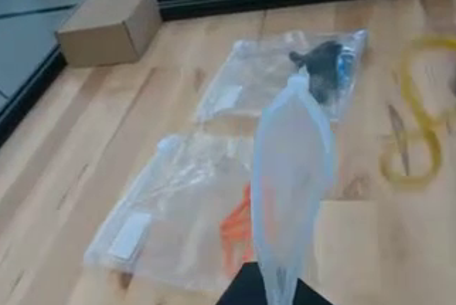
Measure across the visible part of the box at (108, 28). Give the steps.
True size ≈ 13.9 cm
Endpoints: (56, 34), (161, 23)
Size in the image = √((161 − 56)² + (34 − 23)²) = 106 px
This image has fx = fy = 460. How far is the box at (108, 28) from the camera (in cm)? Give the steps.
Distance = focal length × true size ÷ size in the image = 460 × 13.9 ÷ 106 = 60.3 cm
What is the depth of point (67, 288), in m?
0.355
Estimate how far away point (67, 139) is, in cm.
50.0
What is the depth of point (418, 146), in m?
0.379
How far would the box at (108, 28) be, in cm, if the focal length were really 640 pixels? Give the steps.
Distance = focal length × true size ÷ size in the image = 640 × 13.9 ÷ 106 = 83.9 cm
